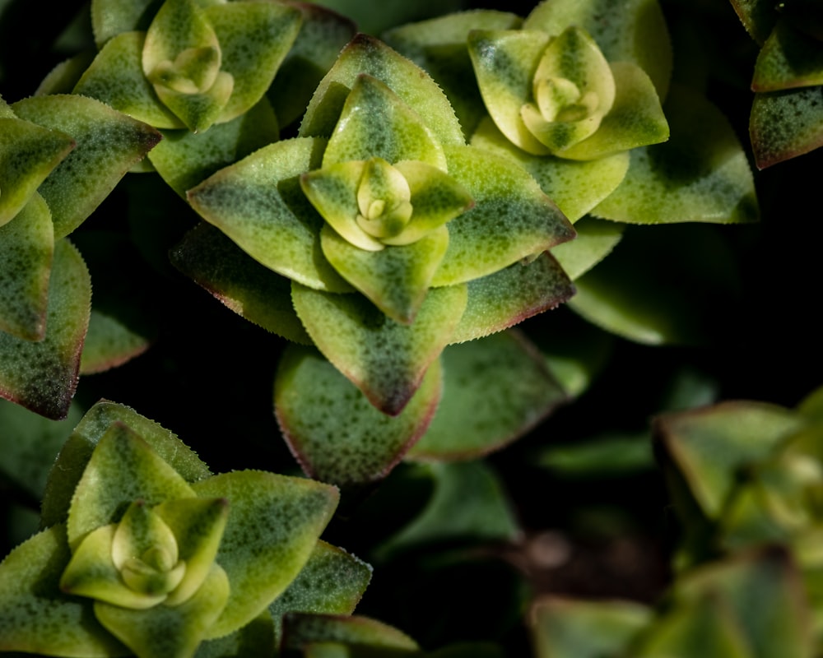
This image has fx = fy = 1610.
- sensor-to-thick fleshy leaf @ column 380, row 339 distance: 14.0 cm.
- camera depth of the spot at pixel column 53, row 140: 13.9 cm.
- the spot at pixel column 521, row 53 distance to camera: 14.8 cm.
